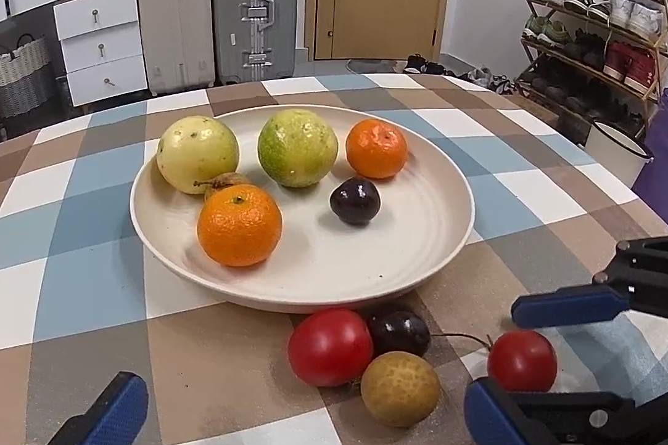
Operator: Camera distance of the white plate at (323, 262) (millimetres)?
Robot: 225
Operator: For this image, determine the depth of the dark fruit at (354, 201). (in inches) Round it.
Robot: 9
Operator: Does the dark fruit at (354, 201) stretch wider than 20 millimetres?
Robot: Yes
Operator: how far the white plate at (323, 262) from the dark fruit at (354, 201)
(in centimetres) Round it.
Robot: 4
